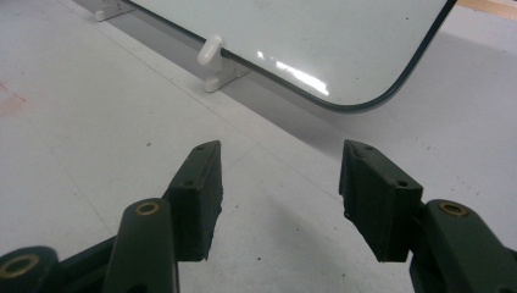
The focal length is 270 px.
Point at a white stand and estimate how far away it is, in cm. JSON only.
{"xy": [231, 70], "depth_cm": 19.8}
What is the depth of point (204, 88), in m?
0.200
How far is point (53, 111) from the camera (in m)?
0.188
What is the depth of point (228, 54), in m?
0.179
